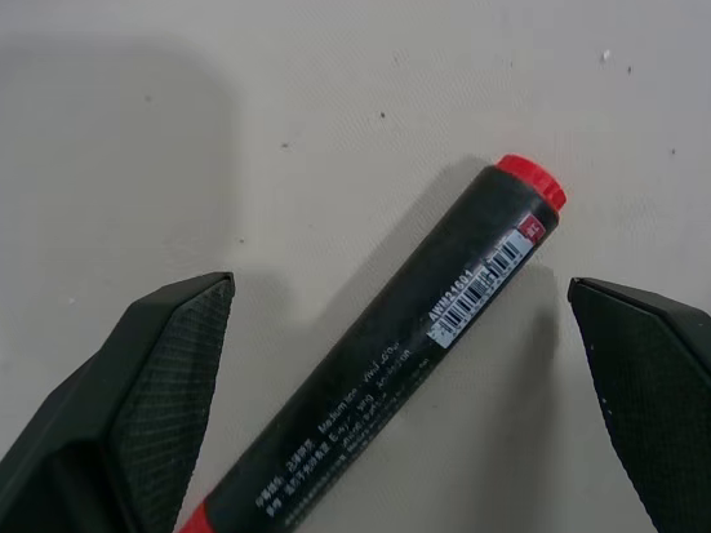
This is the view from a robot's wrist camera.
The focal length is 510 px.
Query: The spot at pixel (105, 467) vs the red marker at (434, 347), which is nearer the lens?
Result: spot at pixel (105, 467)
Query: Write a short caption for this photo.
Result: Marker lying between gripper fingers
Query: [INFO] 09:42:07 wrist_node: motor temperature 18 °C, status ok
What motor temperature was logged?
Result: The logged motor temperature was 18 °C.
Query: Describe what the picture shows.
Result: A black marker with red ends and a barcode label lies diagonally on a pale, speckled surface, with a dark gripper finger on either side.
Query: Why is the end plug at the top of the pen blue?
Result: It's red, not blue.
Query: How far does the spot at pixel (314, 432) lie from the point of view of this shot? (Unit: mm) Number only.
Result: 98
Query: How much distance separates the camera from the spot at pixel (168, 52)? (Unit: mm) Number only.
Result: 115
Query: How far does the camera sit from the spot at pixel (670, 325)? (Unit: mm) Number only.
Result: 71
